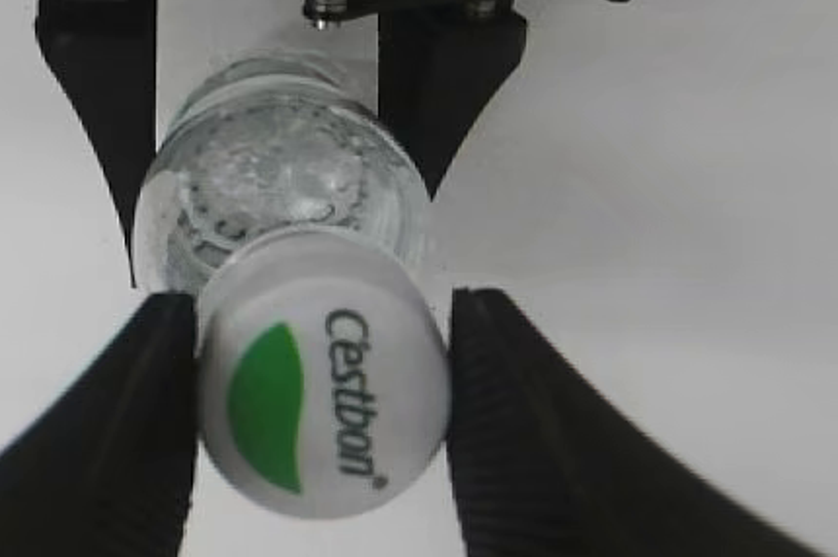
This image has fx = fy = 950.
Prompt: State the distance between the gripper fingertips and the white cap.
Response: 0.7 inches

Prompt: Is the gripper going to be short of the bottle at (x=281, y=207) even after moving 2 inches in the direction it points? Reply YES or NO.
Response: NO

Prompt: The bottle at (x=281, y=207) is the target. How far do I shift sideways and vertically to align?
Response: left: 0.3 inches, then up: 0.1 inches

